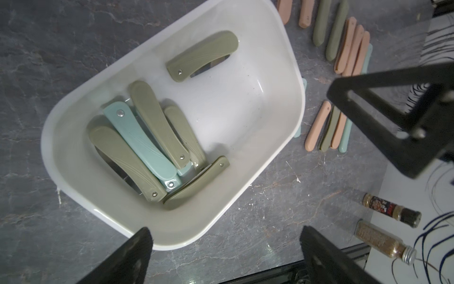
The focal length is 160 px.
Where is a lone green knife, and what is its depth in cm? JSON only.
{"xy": [201, 56], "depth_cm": 19.4}
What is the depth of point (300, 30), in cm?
26.6
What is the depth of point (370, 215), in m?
0.519
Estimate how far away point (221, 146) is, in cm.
23.5
